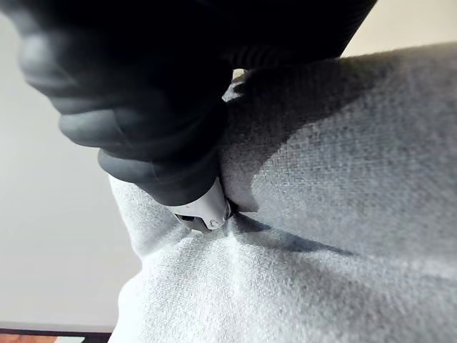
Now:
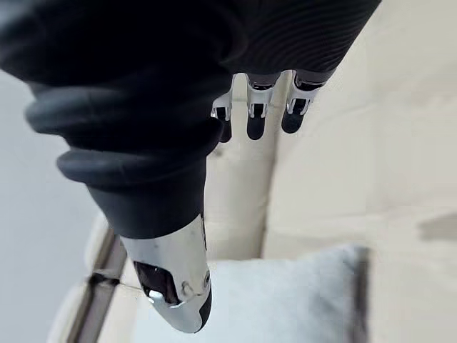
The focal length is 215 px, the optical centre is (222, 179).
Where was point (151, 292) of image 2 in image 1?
on the gripper
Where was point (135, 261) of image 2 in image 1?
on the gripper
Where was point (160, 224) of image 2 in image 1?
on the gripper
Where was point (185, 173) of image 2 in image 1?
on the gripper
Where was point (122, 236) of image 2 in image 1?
on the gripper
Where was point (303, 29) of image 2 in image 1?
on the gripper
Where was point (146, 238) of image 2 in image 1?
on the gripper
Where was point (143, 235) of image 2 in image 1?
on the gripper
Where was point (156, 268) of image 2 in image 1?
on the gripper
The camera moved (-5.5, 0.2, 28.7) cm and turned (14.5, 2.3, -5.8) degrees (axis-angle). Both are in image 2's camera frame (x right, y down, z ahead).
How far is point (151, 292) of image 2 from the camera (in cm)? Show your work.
In image 1: it moves with the camera, so can't triangulate
Estimated depth ≈ 7.2 cm
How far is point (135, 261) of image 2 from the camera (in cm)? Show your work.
In image 1: it moves with the camera, so can't triangulate
Estimated depth ≈ 6.9 cm
